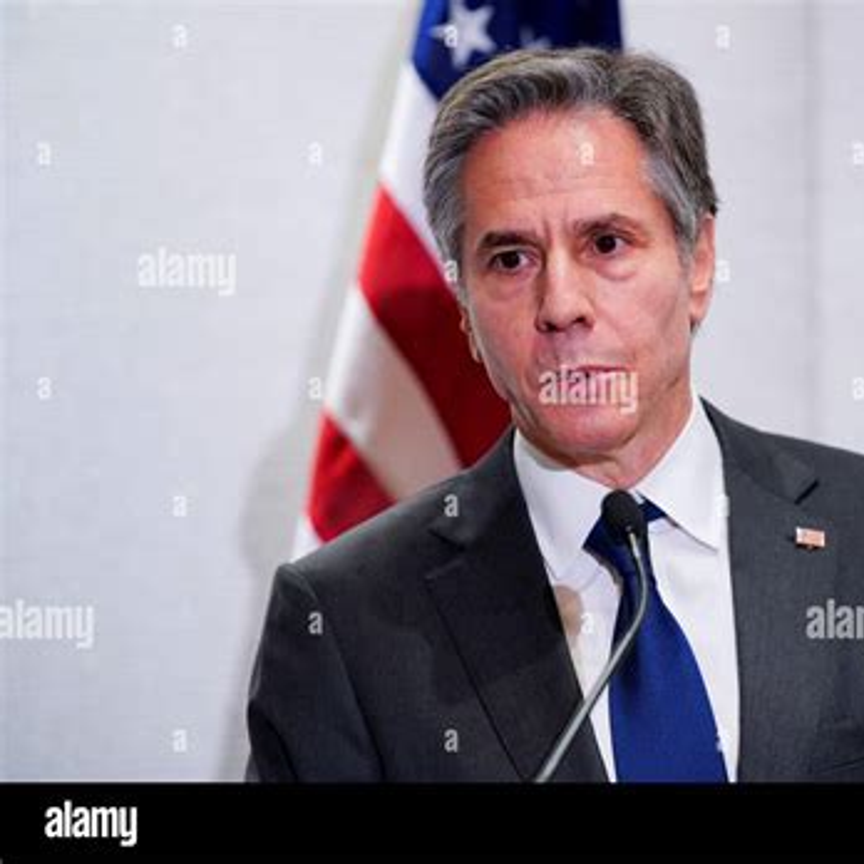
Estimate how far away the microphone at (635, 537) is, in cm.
159.0
